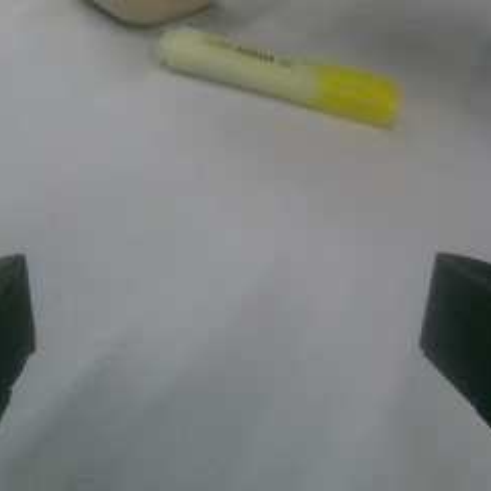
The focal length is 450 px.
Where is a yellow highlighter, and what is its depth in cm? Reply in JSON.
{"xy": [344, 91], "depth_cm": 21.1}
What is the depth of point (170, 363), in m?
0.135
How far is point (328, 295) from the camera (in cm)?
15.6
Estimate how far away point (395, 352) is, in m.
0.145
